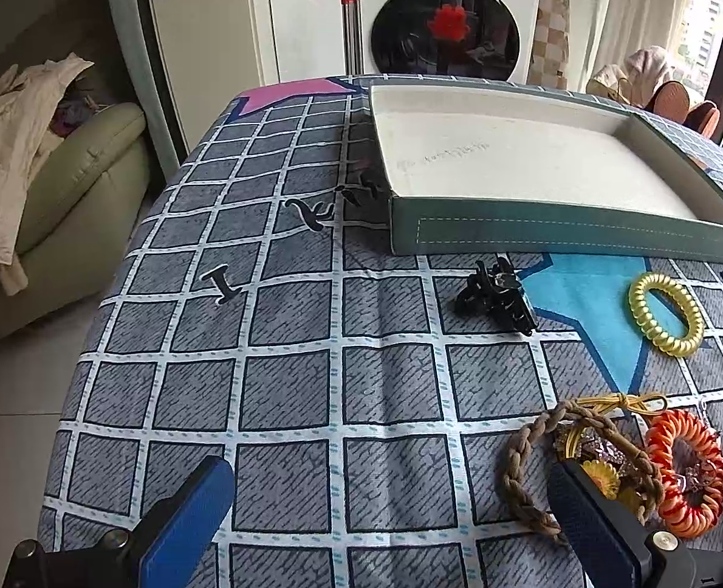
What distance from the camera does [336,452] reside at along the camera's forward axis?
0.402 feet

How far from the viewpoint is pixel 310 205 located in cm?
22.5

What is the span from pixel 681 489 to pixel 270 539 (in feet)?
0.524

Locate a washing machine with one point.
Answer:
(445,14)

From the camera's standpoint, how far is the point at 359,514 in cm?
10.7

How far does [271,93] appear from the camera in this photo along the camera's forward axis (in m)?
0.410

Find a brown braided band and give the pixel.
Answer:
[530,464]

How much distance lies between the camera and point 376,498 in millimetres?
111

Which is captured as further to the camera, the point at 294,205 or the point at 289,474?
the point at 294,205

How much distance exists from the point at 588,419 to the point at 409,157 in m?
0.208

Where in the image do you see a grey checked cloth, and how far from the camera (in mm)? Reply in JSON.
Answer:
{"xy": [288, 386], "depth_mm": 145}

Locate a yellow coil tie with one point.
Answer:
[666,314]

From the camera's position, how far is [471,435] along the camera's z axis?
0.124m

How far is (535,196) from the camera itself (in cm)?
22.0

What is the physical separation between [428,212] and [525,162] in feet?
0.459

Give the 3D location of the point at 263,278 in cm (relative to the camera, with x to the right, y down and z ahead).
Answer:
(-4.9, -0.9, 18.7)

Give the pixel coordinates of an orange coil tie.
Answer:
(686, 473)

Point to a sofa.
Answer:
(51,222)

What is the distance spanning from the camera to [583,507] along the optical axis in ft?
0.233

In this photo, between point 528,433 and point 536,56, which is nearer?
point 528,433

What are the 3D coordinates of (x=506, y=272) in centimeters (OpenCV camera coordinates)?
(6.3, -1.1, 15.7)

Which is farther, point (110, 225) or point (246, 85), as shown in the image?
point (246, 85)

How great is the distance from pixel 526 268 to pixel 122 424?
0.210 meters
